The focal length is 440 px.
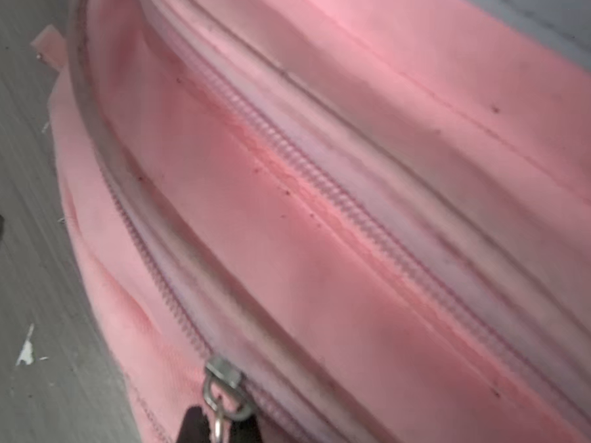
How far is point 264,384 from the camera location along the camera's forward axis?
0.295ft

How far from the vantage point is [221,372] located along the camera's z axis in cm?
8.9

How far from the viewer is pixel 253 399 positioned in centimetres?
9.0

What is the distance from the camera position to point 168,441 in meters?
0.102

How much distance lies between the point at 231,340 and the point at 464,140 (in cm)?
5.6

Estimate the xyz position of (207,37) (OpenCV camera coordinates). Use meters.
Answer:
(-0.019, -0.036, 0.088)

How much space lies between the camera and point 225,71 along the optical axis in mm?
88

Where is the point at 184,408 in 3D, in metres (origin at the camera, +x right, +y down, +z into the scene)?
(-0.025, 0.038, 0.099)

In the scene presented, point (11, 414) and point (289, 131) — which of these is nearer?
point (289, 131)

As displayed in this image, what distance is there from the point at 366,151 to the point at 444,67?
0.020m

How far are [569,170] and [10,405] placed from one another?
0.870 feet

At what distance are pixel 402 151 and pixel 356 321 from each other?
3.2 cm

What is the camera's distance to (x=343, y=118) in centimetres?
8.3

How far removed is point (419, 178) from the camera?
0.080 m

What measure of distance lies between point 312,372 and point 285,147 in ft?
0.135

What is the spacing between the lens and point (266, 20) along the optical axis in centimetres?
8.8

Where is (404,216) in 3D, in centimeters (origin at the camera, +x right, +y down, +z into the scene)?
(1.8, -0.1, 8.3)

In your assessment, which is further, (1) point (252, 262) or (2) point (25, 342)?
(2) point (25, 342)

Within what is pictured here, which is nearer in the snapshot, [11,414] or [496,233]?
[496,233]

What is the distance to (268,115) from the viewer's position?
87 mm

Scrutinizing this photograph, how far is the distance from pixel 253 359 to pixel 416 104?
5.6 cm
